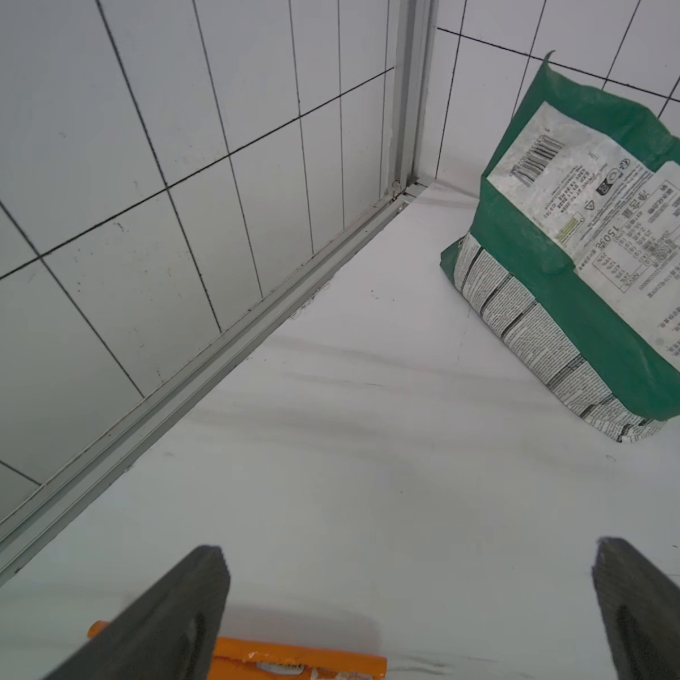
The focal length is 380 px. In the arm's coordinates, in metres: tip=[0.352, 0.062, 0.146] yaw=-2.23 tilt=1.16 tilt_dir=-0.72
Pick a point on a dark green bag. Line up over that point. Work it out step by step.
Dark green bag: at (598, 264)
Spot straight below the gripper: (356, 617)
Gap right in the image: about 0.142 m
Gap up in the image: about 0.169 m
Image right, in the arm's axes = (cos(yaw), sin(yaw)) = (cos(-2.23), sin(-2.23)) = (-0.612, -0.790)
Image up, in the arm's axes = (-sin(yaw), cos(yaw)) = (0.790, -0.612)
Move = gap right * image right + gap up * image up = 0.142 * (-0.612, -0.790) + 0.169 * (0.790, -0.612) = (0.047, -0.216) m
Goal = tip + move = (0.352, 0.062) + (0.047, -0.216) = (0.399, -0.154) m
Distance to move = sqrt(0.047^2 + (-0.216)^2) = 0.221 m
Lined up before moving (within 0.02 m)? 0.221 >= 0.02, so no
